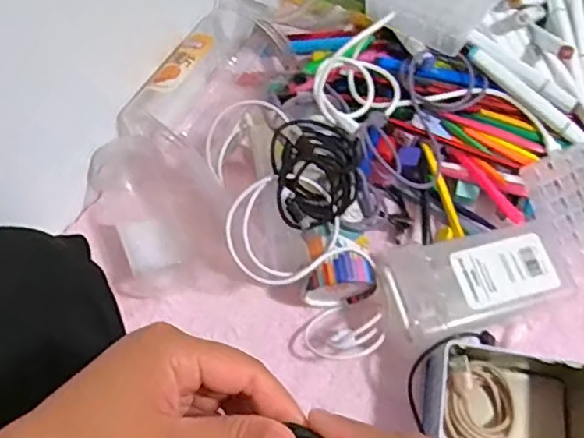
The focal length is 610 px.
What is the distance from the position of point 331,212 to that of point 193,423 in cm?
26.1

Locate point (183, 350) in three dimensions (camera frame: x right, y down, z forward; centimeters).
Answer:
(-4.7, 5.7, 26.3)

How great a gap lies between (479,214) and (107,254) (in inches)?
13.78

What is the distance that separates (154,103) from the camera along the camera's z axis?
58.4cm

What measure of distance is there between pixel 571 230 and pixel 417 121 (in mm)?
172

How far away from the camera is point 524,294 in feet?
1.60

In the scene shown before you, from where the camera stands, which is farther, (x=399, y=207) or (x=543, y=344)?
(x=399, y=207)

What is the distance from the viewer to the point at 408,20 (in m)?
0.60

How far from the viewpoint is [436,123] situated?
586 mm

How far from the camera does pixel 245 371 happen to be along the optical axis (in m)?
0.27

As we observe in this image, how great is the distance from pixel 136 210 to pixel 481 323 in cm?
32.4

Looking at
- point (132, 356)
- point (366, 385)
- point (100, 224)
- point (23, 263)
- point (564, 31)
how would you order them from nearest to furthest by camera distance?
point (132, 356), point (23, 263), point (366, 385), point (100, 224), point (564, 31)

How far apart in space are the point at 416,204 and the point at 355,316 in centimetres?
12.6

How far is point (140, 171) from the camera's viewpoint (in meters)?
0.59

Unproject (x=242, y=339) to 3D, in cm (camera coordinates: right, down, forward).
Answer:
(-4.3, 10.3, 52.1)

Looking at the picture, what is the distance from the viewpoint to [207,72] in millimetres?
633

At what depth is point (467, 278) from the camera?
0.49 meters

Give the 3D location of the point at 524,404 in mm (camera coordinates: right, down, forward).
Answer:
(191, 153, 496)

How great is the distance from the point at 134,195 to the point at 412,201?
265 millimetres

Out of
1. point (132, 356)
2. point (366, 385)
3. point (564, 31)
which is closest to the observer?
point (132, 356)

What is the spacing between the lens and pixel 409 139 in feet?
1.93

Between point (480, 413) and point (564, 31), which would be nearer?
point (480, 413)
